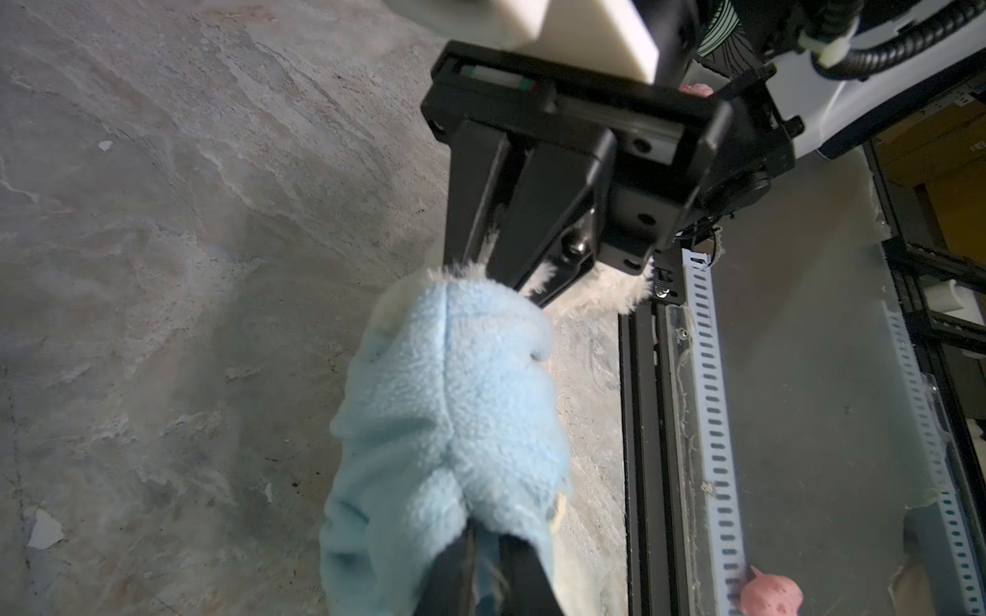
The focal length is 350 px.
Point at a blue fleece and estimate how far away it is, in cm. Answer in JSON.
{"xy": [447, 426], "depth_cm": 8.5}
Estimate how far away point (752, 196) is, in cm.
28.6
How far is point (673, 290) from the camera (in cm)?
38.1
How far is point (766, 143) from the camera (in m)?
0.260
